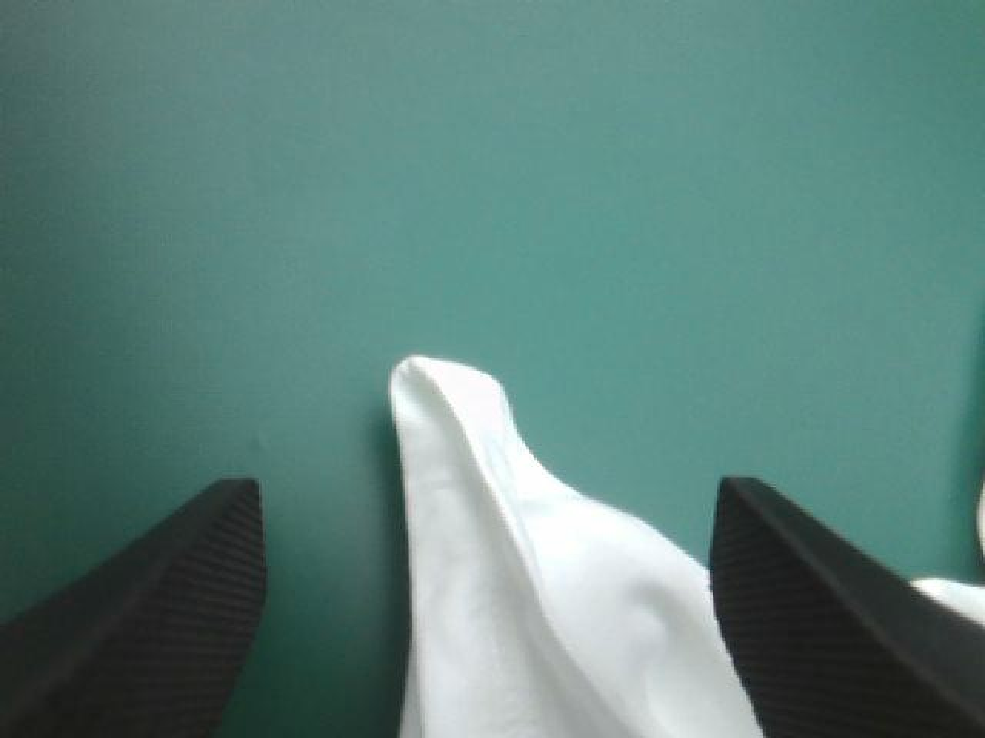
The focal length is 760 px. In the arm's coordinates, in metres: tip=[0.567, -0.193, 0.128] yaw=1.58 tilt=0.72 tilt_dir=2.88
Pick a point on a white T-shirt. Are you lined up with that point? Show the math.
White T-shirt: at (508, 600)
Going straight down, the gripper lands at: (451, 546)
Error right in the image ≈ 0.012 m
Error up in the image ≈ -0.011 m
Image right, in the arm's axes = (cos(yaw), sin(yaw)) = (cos(1.58), sin(1.58)) = (-0.009, 1.000)
Image up, in the arm's axes = (-sin(yaw), cos(yaw)) = (-1.000, -0.009)
Move = error right × image right + error up × image up = 0.012 × (-0.009, 1.000) + (-0.011) × (-1.000, -0.009) = (0.011, 0.012) m
Goal = tip + move = (0.567, -0.193) + (0.011, 0.012) = (0.578, -0.181) m
Distance to move = √(0.011² + 0.012²) = 0.016 m
Lined up (within 0.02 m)? 0.016 < 0.02, so yes
